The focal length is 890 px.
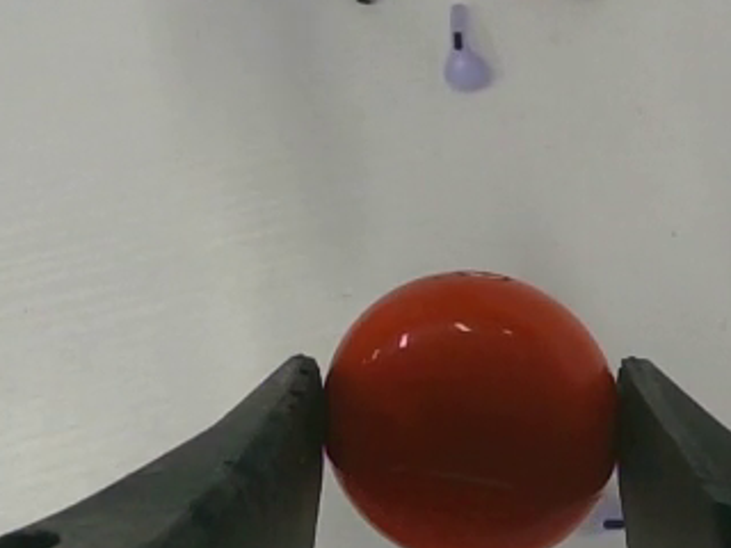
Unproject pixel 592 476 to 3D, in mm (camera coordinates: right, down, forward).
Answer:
(35, 31, 134)

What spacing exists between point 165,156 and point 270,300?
62 millimetres

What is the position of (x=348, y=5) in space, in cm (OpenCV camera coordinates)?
(-0.6, -9.7, 32.4)

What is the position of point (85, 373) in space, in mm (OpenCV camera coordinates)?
(-91, 33, 307)

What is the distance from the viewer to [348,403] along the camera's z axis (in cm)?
13.9

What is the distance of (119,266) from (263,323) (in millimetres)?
52

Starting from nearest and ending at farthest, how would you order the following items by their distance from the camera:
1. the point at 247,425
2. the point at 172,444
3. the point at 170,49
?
the point at 247,425 → the point at 172,444 → the point at 170,49

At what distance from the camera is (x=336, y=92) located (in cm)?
31.9

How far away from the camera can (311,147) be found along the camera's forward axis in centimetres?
31.6

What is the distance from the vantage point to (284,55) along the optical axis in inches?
12.68

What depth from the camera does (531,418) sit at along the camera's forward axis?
0.131m

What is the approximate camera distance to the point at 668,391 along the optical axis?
12.5cm

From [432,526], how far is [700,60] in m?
0.239

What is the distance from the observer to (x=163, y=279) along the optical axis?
1.020ft

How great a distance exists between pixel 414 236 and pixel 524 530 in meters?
0.181

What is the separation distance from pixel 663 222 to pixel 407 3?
122mm

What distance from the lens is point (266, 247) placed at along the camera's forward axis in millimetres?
311

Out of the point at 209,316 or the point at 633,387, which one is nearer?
the point at 633,387

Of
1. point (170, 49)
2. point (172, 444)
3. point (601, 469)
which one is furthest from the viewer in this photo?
point (170, 49)

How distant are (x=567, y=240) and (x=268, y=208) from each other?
104mm

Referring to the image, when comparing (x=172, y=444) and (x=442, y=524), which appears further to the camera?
(x=172, y=444)

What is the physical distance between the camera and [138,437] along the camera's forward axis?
0.303m

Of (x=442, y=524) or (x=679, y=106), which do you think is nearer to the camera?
(x=442, y=524)
